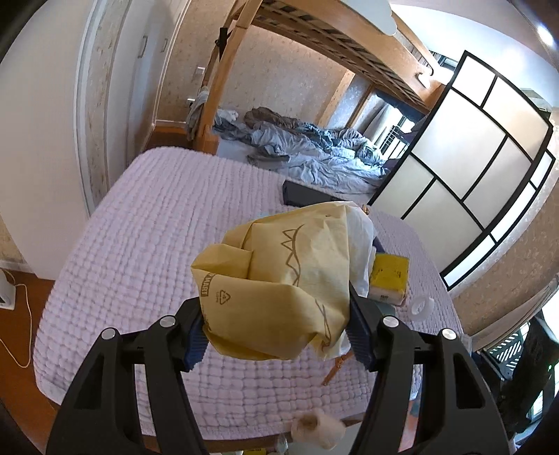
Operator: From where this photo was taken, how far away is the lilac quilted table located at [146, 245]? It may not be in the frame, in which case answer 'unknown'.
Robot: roughly 21.4 cm
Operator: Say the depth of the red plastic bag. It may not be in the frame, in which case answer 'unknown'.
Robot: unknown
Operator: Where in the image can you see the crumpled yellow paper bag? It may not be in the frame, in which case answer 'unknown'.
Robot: [280, 284]
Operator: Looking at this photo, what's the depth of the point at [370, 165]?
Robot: roughly 218.3 cm
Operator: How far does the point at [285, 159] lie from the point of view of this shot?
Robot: roughly 124.0 cm
